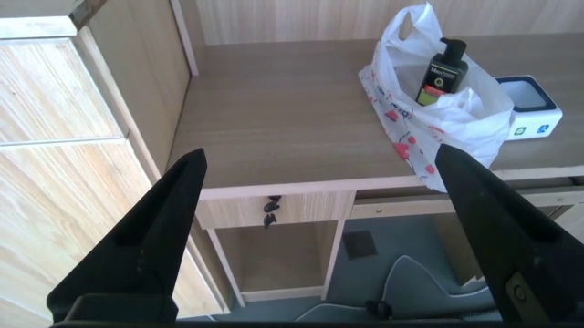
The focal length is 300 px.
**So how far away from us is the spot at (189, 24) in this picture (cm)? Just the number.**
62.4

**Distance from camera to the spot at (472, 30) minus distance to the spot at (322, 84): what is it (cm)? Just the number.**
12.5

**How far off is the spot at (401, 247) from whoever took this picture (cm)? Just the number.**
114.8

